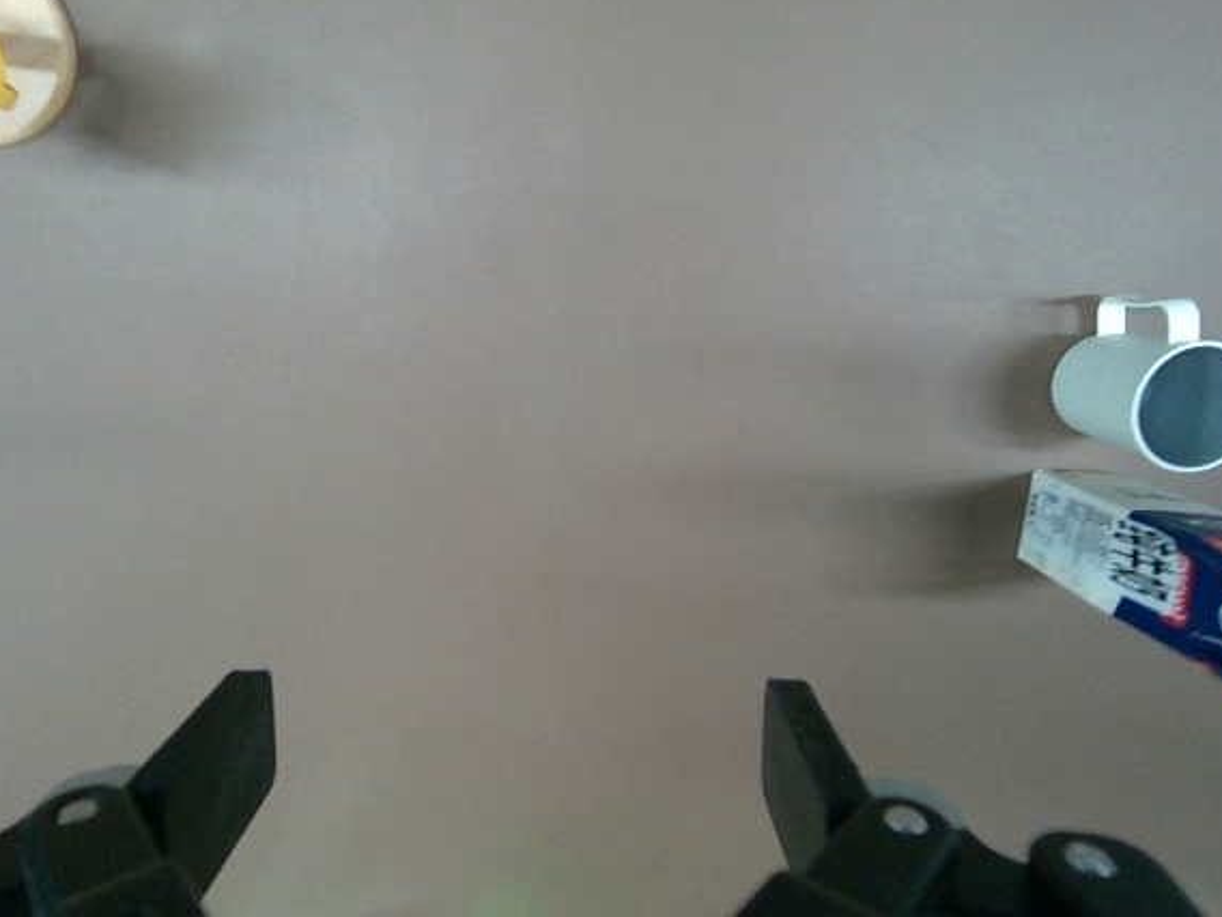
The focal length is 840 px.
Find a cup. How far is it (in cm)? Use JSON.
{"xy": [1171, 399], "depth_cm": 58.7}
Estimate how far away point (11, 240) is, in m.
0.59
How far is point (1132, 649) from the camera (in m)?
0.65
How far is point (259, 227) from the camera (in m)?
0.59
